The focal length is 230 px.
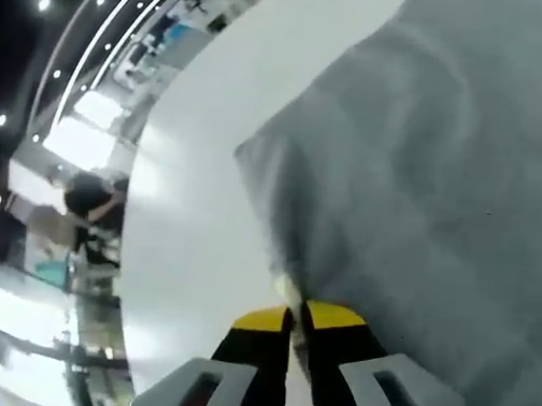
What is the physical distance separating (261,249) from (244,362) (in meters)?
0.11

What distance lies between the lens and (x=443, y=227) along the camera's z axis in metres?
0.09

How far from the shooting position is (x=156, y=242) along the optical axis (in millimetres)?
297

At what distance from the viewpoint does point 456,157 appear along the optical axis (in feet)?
0.32

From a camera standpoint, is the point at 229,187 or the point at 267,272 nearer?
the point at 267,272

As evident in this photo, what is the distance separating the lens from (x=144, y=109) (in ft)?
7.27

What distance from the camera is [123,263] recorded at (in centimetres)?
38.4

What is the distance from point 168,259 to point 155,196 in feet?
0.51

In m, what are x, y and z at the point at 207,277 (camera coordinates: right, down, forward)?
(-0.060, 0.068, 0.198)

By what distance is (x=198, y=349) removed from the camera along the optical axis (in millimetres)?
173

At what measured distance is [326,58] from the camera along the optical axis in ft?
0.71

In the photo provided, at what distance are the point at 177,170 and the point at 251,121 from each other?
155 mm

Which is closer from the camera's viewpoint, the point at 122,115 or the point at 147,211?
the point at 147,211

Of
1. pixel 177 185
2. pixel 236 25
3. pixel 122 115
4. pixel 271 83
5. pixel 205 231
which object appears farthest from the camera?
pixel 122 115

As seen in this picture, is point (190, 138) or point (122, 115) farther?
point (122, 115)

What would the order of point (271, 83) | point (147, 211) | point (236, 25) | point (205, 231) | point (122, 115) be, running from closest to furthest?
point (205, 231) < point (271, 83) < point (147, 211) < point (236, 25) < point (122, 115)

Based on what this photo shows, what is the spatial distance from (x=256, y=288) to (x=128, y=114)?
9.086ft

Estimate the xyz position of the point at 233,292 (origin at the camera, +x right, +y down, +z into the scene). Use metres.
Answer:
(-0.030, 0.071, 0.171)

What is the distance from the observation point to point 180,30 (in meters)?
2.20

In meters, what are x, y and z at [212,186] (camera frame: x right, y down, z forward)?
(-0.065, -0.018, 0.248)

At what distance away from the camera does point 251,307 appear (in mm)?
155

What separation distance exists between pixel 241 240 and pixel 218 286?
46mm

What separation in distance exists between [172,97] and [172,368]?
750mm
